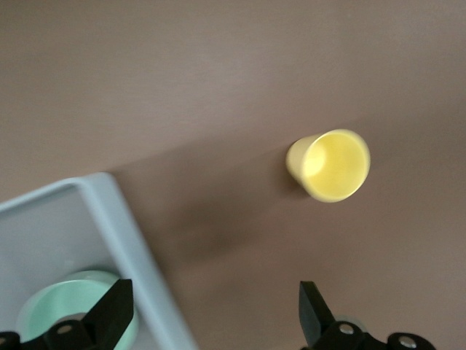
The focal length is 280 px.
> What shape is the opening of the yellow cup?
The opening of the yellow cup is round.
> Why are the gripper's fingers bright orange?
They're not orange; they're black.
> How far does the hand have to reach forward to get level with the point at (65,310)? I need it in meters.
0.186 m.
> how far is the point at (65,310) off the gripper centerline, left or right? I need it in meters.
0.209 m to the left.
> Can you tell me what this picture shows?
A yellow cup lies on a brown surface near a pale grey-blue bin holding a mint-green round object, with black gripper fingers at the bottom edge.
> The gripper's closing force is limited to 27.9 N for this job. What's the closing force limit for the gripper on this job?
The gripper's closing force is limited to 27.9 N.
